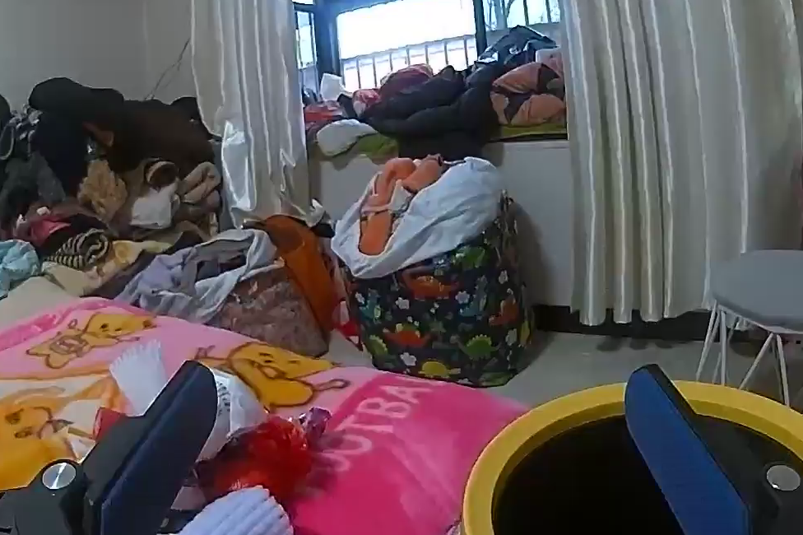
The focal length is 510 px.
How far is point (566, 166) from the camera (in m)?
1.472
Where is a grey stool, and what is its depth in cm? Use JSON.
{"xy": [787, 292], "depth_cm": 67.9}
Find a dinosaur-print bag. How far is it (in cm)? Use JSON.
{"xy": [454, 314], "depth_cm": 128.1}
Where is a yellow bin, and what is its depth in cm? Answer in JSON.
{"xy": [573, 530], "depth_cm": 35.4}
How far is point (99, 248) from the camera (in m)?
1.504
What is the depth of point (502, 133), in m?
1.574
